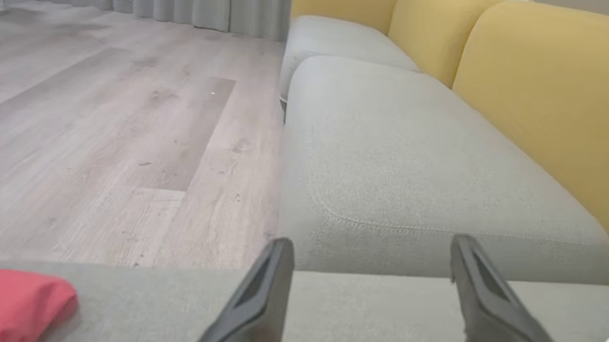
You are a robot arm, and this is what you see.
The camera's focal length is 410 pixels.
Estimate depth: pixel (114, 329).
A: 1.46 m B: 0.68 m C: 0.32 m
C
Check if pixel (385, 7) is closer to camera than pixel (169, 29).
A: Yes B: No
A
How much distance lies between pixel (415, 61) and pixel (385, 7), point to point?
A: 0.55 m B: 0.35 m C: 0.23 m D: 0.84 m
D
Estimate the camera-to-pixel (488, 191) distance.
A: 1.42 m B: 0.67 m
B
